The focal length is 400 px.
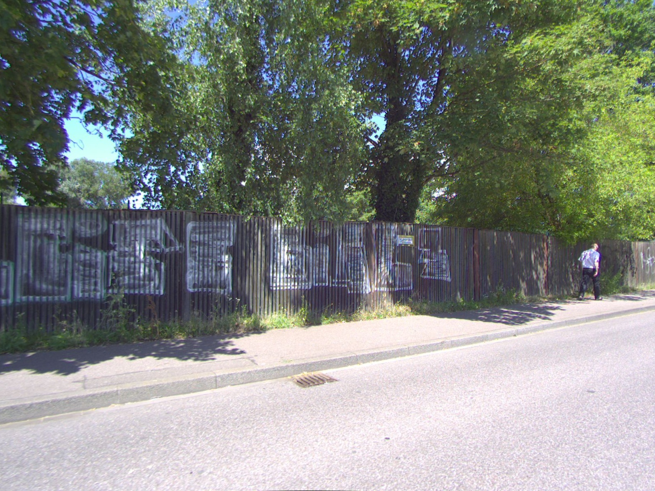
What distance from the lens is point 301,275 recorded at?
26.9 feet

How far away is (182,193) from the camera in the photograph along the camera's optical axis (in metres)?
8.10

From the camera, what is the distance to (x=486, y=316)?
879 centimetres

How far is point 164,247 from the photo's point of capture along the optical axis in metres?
6.79

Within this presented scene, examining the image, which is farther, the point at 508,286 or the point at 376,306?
the point at 508,286

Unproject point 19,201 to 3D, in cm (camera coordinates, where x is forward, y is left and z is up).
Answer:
(615, 483, 67)

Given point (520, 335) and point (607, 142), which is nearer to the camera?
point (520, 335)

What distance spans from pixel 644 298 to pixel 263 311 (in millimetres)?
12653

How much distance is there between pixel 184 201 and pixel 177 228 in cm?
57

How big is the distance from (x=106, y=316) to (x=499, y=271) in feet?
34.5

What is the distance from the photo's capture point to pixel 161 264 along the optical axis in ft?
22.3

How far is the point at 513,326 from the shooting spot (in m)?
7.97

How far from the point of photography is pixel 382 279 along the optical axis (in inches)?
365

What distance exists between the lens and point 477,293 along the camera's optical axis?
1147cm

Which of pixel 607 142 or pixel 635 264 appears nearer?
pixel 607 142

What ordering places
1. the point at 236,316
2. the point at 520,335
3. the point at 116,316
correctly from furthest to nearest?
the point at 520,335, the point at 236,316, the point at 116,316

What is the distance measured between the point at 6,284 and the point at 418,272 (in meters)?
8.14

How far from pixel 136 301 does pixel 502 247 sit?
10.3 meters

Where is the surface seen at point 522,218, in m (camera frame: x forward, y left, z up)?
(14.21, -6.75, 0.90)

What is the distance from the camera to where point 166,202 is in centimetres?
801

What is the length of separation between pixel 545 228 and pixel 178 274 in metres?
12.9

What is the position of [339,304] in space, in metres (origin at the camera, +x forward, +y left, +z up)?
(8.60, -0.26, -1.21)

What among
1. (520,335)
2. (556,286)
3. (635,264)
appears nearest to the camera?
(520,335)
